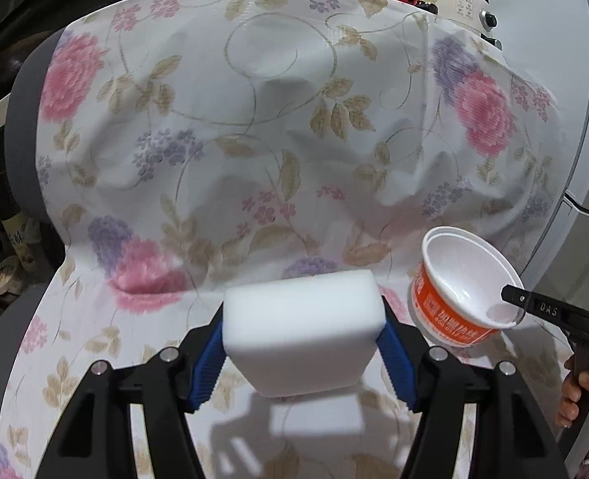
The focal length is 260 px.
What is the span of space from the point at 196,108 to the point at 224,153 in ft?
0.16

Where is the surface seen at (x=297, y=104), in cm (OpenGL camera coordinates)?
(0.2, 11.4, -19.4)

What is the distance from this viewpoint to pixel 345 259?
0.30 m

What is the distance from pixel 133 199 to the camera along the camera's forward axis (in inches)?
8.63

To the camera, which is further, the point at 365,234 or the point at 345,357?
the point at 365,234

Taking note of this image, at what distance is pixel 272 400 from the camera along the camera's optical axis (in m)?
0.17

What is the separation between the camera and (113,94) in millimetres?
171

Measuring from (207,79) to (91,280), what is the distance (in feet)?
0.91

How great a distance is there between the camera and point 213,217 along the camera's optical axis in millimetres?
235

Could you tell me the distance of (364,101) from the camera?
0.20 m

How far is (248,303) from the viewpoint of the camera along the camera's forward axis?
3.81 inches

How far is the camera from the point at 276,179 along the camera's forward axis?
228 millimetres

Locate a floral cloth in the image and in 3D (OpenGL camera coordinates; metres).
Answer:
(229, 136), at (-0.055, 0.086, -0.197)

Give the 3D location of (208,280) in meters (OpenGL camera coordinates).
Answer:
(-0.097, -0.046, -0.276)

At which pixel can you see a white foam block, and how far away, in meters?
(304, 335), 0.089 meters

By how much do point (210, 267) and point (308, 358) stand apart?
7.85 inches

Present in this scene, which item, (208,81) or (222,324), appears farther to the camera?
(208,81)

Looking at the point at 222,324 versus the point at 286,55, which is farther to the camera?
the point at 286,55

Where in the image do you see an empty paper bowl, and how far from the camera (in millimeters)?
(463, 283), 280 millimeters

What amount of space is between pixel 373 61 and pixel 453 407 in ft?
0.84
